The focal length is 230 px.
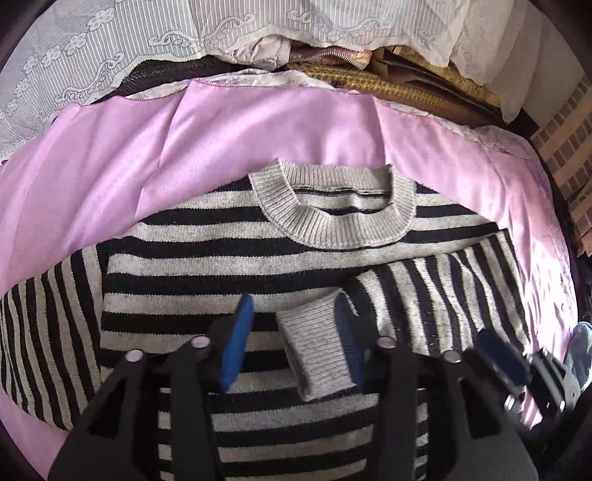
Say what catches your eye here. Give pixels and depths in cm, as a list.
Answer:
- woven mat (389,89): 33.6 cm
- pink sheet (259,126): 21.6 cm
- grey cuff (318,355): 12.8 cm

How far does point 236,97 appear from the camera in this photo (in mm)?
228

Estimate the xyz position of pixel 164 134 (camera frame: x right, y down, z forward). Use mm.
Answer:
(-143, -122, 201)

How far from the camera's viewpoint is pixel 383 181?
0.212 metres

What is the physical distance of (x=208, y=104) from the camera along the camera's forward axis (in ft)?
0.719

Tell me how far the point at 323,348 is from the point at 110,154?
11.23 inches

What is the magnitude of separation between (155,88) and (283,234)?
1.096 ft

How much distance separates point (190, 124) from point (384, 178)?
0.218 m

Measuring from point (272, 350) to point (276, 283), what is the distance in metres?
0.047

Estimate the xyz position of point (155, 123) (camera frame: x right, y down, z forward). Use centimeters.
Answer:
(-16.0, -13.9, 20.0)

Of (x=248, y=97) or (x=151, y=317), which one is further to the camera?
(x=248, y=97)

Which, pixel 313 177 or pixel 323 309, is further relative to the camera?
pixel 313 177

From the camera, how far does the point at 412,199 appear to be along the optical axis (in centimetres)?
20.7

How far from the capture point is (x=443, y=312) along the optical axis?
15.5 cm

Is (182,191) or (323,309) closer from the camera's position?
(323,309)

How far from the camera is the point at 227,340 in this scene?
7.9 cm

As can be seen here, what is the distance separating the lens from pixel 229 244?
0.164 meters

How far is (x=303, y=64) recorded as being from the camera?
313 mm
